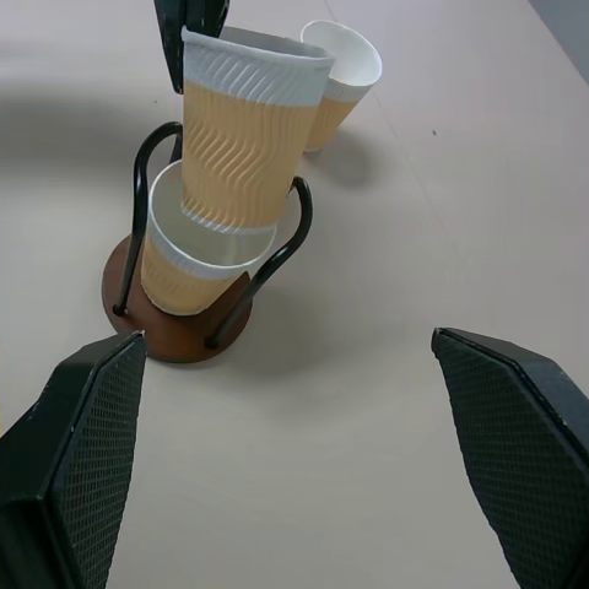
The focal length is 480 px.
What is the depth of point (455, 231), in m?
0.46
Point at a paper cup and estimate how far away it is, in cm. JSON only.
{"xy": [254, 85], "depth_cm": 19.1}
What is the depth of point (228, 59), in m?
0.19
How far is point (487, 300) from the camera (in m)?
0.44
